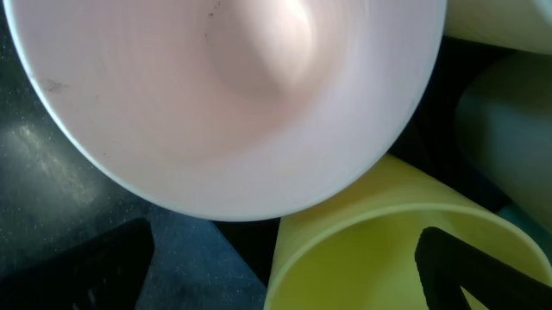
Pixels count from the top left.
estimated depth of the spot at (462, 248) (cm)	7.8
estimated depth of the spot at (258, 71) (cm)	13.1
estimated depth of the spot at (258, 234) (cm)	16.9
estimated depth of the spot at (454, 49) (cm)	13.6
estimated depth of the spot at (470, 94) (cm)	13.8
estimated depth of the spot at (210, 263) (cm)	17.3
